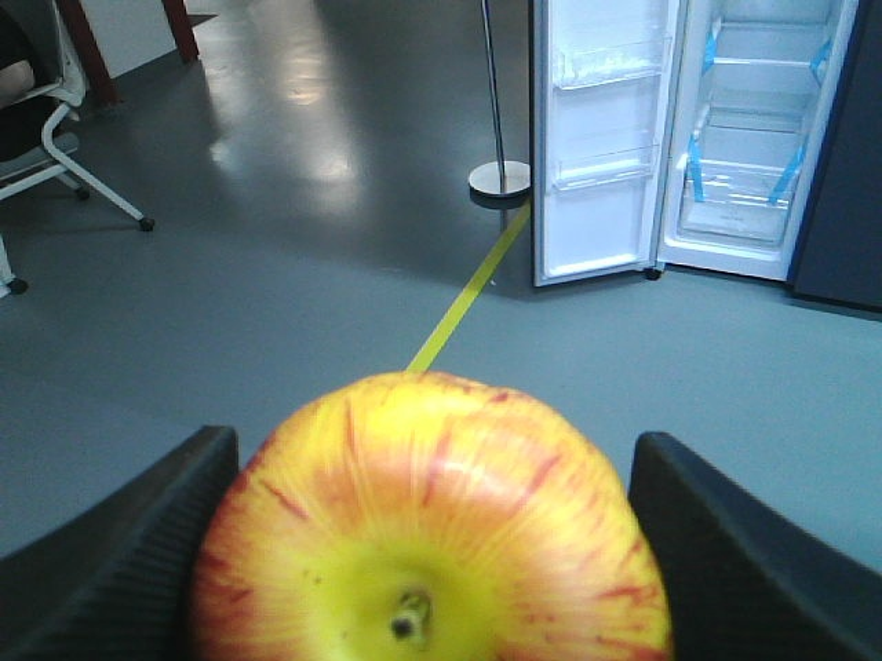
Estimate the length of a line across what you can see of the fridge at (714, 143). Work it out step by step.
Real size ≈ 72.8 cm
Edge pixels: (532, 143), (820, 143)
Size in the image = 820 - 532 = 288 px
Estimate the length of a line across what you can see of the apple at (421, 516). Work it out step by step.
Real size ≈ 5.9 cm
Edge pixels: (215, 516), (634, 516)
Size in the image = 634 - 215 = 419 px
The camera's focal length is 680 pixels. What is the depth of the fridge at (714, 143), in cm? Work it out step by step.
Depth = focal length * real size / size in the image = 680 * 72.8 / 288 = 171.9 cm
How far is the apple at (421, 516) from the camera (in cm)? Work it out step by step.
Depth = focal length * real size / size in the image = 680 * 5.9 / 419 = 9.6 cm
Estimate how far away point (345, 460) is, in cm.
9.4
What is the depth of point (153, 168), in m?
3.12
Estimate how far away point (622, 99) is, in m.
1.71
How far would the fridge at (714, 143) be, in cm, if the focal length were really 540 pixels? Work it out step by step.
Depth = focal length * real size / size in the image = 540 * 72.8 / 288 = 136.5 cm
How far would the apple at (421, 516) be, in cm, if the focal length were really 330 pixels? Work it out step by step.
Depth = focal length * real size / size in the image = 330 * 5.9 / 419 = 4.6 cm
